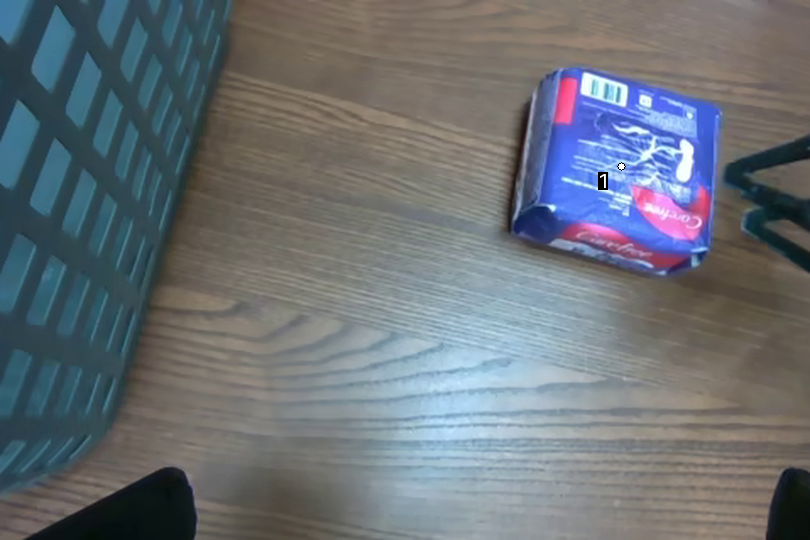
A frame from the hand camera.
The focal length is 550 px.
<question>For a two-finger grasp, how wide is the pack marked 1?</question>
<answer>13.2 cm</answer>
